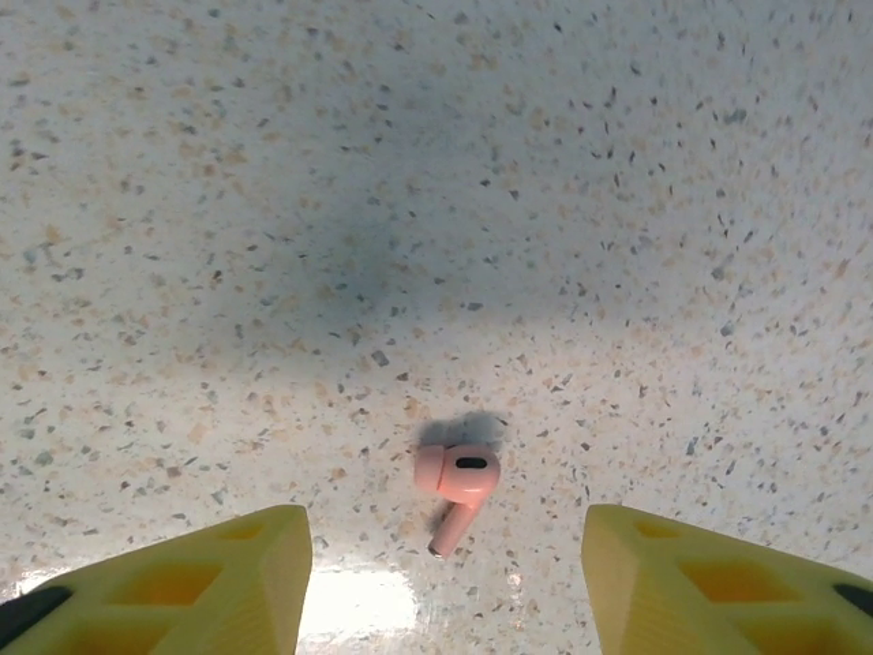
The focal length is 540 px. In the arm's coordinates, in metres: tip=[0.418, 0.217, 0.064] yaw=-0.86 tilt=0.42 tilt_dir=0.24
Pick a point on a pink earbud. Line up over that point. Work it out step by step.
Pink earbud: pixel (461, 474)
Going straight down, the gripper lands at: (409, 450)
Offset right in the image ≈ 0.012 m
Offset up in the image ≈ -0.004 m
Image right, in the arm's axes = (cos(yaw), sin(yaw)) = (cos(-0.86), sin(-0.86)) = (0.652, -0.758)
Image up, in the arm's axes = (-sin(yaw), cos(yaw)) = (0.758, 0.652)
Move = offset right × image right + offset up × image up = 0.012 × (0.652, -0.758) + (-0.004) × (0.758, 0.652) = (0.005, -0.012) m
Target = tip + move = (0.418, 0.217) + (0.005, -0.012) = (0.423, 0.205) m
Length of the move = √(0.005² + (-0.012)²) = 0.013 m
Lined up before moving (within 0.02 m)? 0.013 < 0.02, so yes
